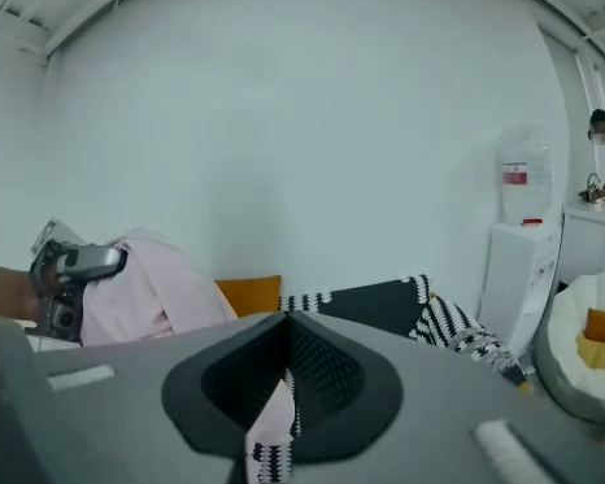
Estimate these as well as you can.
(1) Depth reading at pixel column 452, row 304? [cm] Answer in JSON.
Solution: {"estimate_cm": 81.6}
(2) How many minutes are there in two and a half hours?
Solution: There are 150 minutes in two and a half hours.
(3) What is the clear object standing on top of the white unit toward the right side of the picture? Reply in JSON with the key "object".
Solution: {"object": "large water bottle"}
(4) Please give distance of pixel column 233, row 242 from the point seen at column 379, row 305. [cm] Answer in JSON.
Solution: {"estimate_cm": 77.7}
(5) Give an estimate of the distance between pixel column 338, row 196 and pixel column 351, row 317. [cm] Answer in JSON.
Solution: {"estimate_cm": 57.5}
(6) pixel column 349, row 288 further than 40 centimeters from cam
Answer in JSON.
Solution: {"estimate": true}
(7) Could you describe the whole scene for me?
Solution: A grey gripper with a dark opening fills the foreground, and another gripper-like device on the left is by a pale pink cloth. Behind them are orange, dark and black-and-white patterned fabrics against a plain pale wall. On the right are a white water dispenser and a whitish container with yellow and orange material inside.
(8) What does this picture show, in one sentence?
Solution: It shows a close-up view over a grey gripper toward assorted fabrics in a room with pale walls and a water dispenser.
